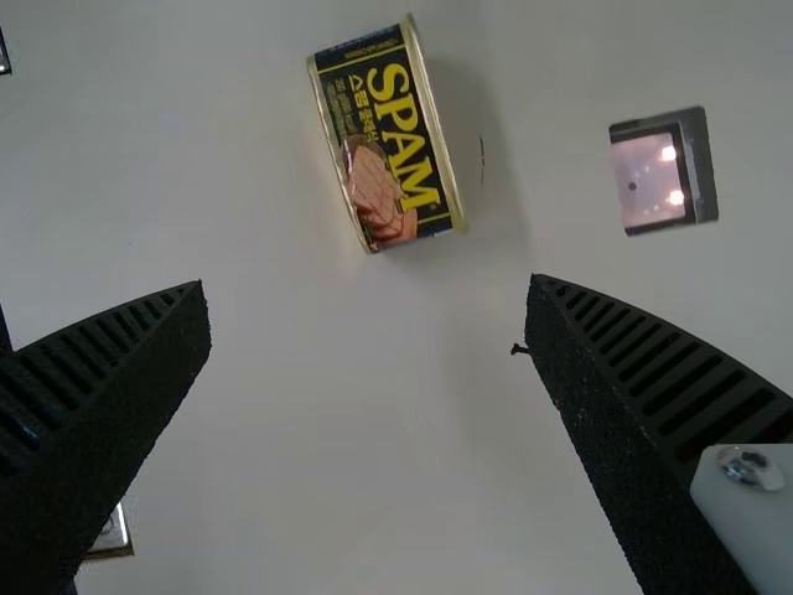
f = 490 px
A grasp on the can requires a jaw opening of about 5.1 cm.
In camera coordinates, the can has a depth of 21.6 cm.
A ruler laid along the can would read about 9.2 cm.
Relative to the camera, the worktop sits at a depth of 28.4 cm.
